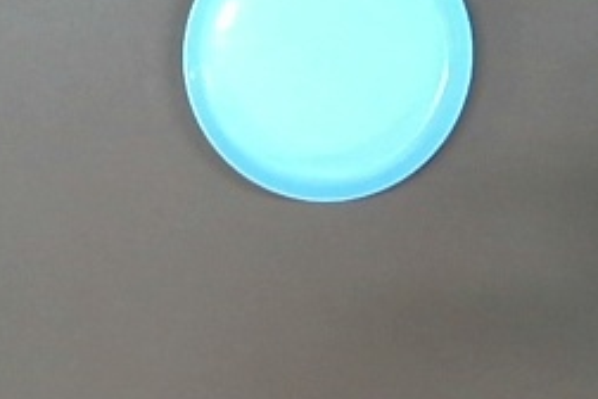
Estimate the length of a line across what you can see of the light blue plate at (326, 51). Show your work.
True span ~ 18.5 cm
Edge pixels: (183, 55), (471, 55)
Span in the image = 471 - 183 = 288 px
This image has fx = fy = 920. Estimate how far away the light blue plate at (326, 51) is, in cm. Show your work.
Distance = focal length * true span / span in the image = 920 * 18.5 / 288 = 59.1 cm
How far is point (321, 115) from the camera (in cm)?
60.8
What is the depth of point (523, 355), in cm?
63.8
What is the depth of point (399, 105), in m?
0.603
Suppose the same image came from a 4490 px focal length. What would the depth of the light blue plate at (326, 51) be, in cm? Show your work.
Distance = focal length * true span / span in the image = 4490 * 18.5 / 288 = 288.4 cm
